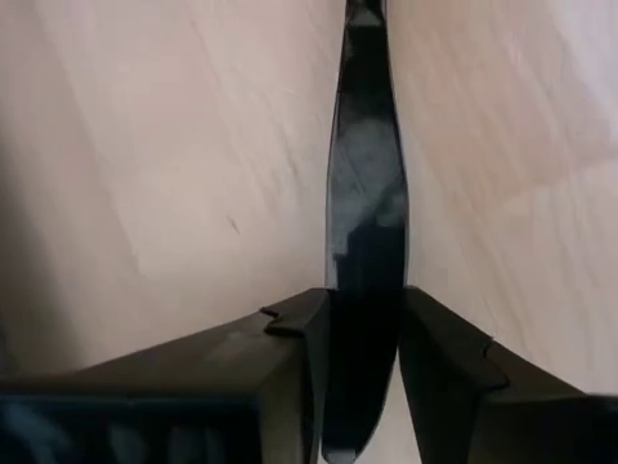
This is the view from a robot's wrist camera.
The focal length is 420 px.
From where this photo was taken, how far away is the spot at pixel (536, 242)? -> 11.1 centimeters.
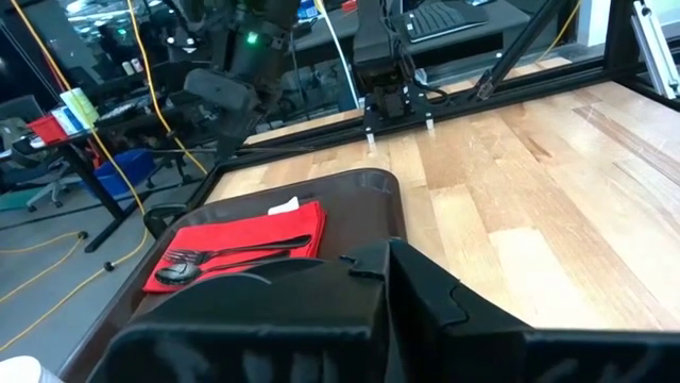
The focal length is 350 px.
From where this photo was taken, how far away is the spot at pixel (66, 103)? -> 202.6 centimeters.
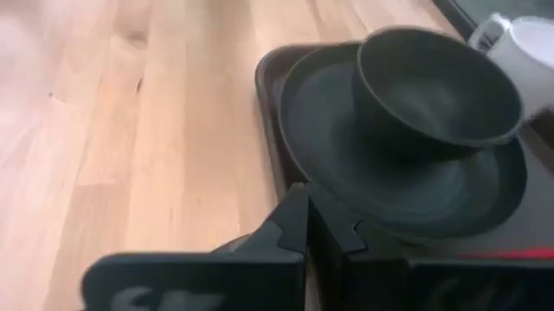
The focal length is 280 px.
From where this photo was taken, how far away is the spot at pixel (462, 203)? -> 26.4 centimeters.
